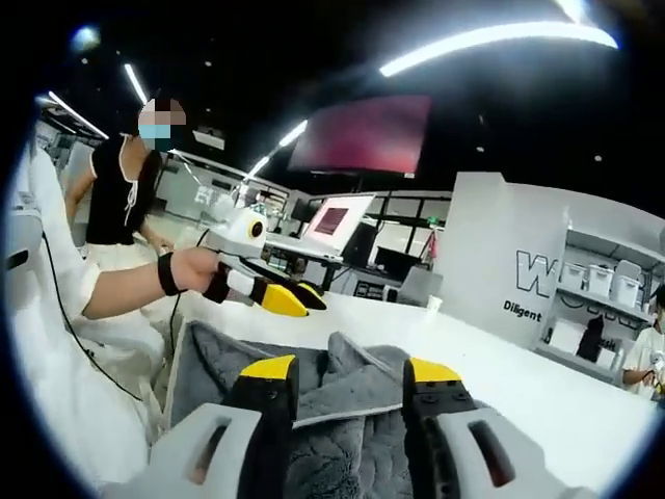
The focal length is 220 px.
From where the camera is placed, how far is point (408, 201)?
432.0 centimetres

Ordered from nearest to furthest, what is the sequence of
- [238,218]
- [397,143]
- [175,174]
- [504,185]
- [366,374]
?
1. [366,374]
2. [238,218]
3. [397,143]
4. [504,185]
5. [175,174]

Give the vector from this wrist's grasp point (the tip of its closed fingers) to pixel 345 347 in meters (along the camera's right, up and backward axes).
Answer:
(-0.010, -0.059, -0.144)

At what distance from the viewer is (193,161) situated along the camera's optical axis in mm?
4684

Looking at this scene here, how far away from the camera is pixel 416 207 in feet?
13.578

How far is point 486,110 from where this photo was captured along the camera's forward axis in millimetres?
1494

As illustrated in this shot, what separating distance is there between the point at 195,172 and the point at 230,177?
1094 millimetres

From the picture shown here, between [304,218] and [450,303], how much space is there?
7.508 ft

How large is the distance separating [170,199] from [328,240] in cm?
634.8

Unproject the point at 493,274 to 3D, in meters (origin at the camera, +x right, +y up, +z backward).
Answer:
(1.824, -0.183, -2.246)

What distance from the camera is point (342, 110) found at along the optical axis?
0.771 metres

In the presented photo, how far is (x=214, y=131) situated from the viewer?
139.59 inches

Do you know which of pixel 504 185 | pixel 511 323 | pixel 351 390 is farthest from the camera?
pixel 504 185

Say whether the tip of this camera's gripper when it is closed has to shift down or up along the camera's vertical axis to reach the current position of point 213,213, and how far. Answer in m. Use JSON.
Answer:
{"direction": "up", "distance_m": 0.116}

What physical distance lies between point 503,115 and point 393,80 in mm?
1216

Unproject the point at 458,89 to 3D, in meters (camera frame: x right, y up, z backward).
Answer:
(1.120, 1.669, -1.437)

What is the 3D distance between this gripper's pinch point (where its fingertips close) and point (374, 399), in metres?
0.082

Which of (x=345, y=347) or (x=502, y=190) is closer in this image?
(x=345, y=347)

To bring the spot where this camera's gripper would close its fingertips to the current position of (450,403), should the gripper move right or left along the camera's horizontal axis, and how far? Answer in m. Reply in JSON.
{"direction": "right", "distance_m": 0.025}

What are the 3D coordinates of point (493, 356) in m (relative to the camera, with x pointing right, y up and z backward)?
(0.461, -0.298, -0.518)

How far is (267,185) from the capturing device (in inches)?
220.13

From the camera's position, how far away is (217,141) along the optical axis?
12.995ft

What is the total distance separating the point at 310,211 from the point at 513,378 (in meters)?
2.974

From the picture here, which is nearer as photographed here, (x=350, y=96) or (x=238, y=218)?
(x=238, y=218)

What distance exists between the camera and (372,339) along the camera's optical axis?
17.25 inches

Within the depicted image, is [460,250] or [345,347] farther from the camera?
[460,250]

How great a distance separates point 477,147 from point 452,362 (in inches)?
104.97
